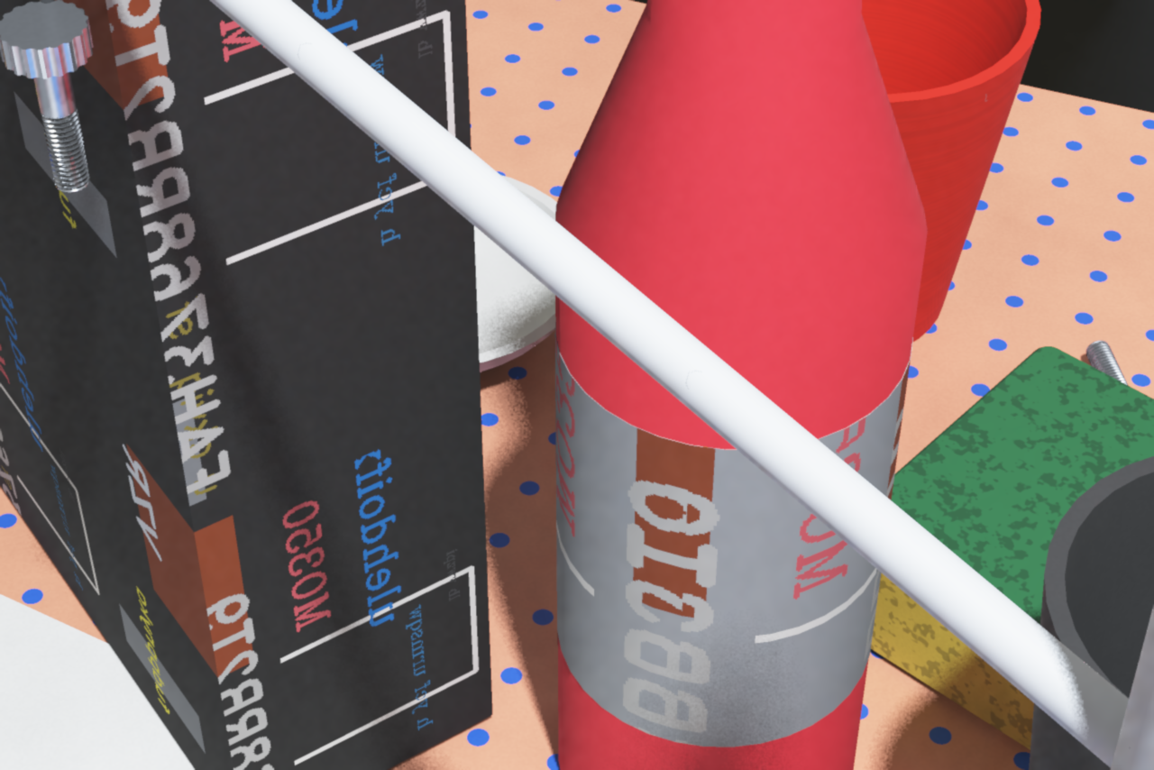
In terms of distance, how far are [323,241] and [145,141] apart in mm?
40

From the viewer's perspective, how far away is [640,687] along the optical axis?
1.305 feet

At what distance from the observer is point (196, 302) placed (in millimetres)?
344

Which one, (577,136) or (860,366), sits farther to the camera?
(577,136)

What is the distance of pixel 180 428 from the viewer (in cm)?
35.8

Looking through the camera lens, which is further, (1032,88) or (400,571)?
(1032,88)

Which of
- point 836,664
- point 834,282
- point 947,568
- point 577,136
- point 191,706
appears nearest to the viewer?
point 947,568

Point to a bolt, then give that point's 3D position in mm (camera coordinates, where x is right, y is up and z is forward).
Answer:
(50, 59), at (-69, 43, 291)

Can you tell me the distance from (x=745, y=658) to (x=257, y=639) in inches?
3.45

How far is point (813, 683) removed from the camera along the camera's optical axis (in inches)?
15.67

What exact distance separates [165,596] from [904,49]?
0.789 ft

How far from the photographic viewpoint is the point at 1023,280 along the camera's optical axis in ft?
1.846

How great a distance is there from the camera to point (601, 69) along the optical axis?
2.071 ft

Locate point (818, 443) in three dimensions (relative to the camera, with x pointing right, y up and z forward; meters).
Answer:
(0.024, -0.006, 0.224)

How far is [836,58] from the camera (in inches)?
12.76

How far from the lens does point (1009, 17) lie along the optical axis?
0.513 metres

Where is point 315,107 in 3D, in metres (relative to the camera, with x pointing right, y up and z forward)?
(-0.039, 0.042, 0.336)

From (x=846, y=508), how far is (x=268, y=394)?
0.165 metres
